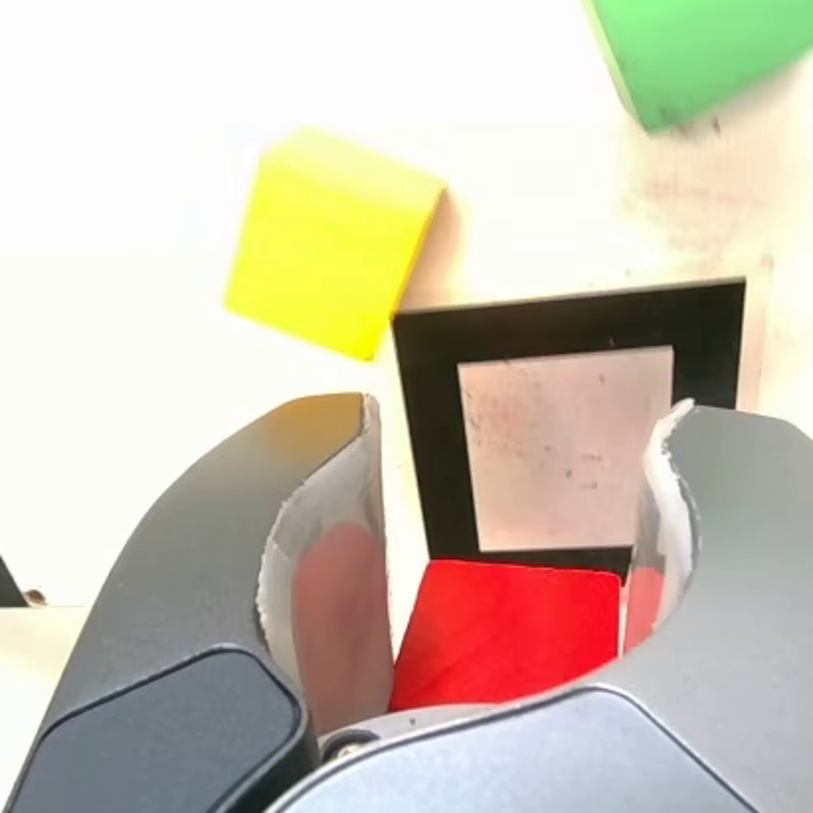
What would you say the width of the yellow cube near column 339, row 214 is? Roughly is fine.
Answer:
4 centimeters.
